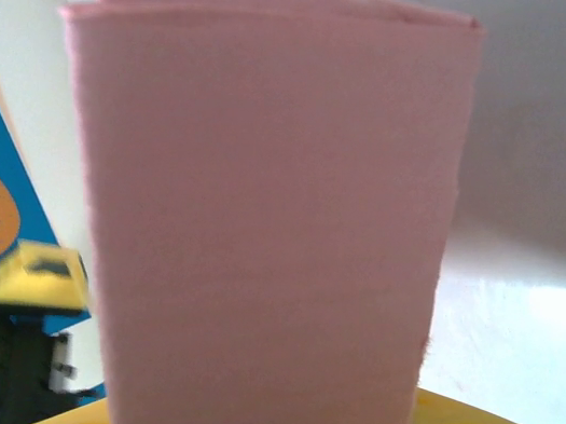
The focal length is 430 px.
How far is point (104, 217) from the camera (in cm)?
4.5
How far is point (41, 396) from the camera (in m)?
0.258
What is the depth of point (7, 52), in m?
0.561
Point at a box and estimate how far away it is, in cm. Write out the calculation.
Pixel: (273, 257)
Edge pixels: (93, 245), (444, 245)
Span in the image = 444 - 93 = 351 px
Actual span ≈ 4.3 cm
Distance from the camera = focal length · actual span / span in the image = 430 · 4.3 / 351 = 5.3 cm
